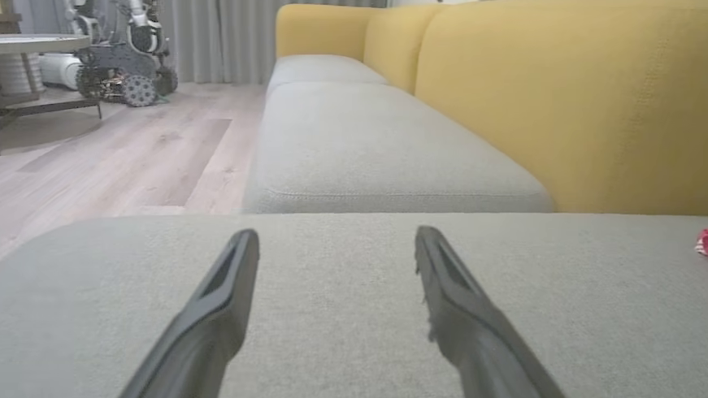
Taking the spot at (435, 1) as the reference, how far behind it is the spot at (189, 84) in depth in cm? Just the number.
107
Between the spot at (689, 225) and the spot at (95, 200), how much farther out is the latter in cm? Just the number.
73
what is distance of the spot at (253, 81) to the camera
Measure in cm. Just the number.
359
